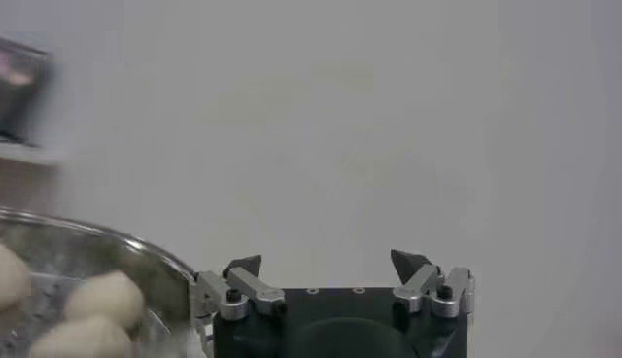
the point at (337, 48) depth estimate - 0.625 m.
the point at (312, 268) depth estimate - 0.547 m.
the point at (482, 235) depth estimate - 0.468 m.
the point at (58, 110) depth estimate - 0.867 m.
